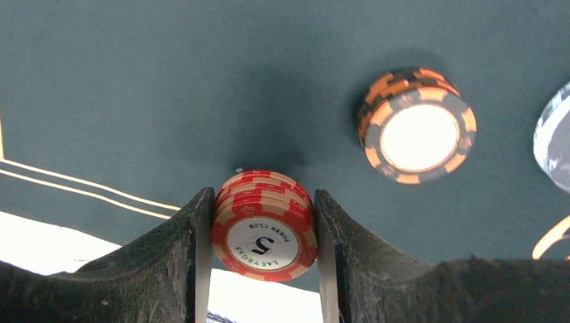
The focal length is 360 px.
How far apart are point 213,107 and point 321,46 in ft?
0.17

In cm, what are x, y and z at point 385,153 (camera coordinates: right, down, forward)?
(3.8, -0.3, 13.6)

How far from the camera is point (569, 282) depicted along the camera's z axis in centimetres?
3.3

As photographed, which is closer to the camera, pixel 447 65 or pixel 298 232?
pixel 298 232

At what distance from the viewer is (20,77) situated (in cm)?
14.8

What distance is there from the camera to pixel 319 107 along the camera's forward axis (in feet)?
0.49

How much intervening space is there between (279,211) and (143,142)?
80mm

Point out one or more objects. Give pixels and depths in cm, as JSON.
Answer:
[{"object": "orange-black chip", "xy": [416, 126], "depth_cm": 12.9}]

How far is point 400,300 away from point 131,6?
0.451ft

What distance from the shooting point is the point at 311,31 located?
132mm

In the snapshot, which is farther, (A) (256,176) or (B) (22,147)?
(B) (22,147)

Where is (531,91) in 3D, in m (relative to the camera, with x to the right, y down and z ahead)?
(0.098, -0.028, 0.141)

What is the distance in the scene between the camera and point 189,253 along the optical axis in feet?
0.27

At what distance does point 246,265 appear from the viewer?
0.13 metres

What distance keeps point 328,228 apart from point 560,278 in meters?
0.07

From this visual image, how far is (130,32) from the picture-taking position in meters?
0.14

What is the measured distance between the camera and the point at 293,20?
0.13 m

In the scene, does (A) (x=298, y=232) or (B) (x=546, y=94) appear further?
(B) (x=546, y=94)
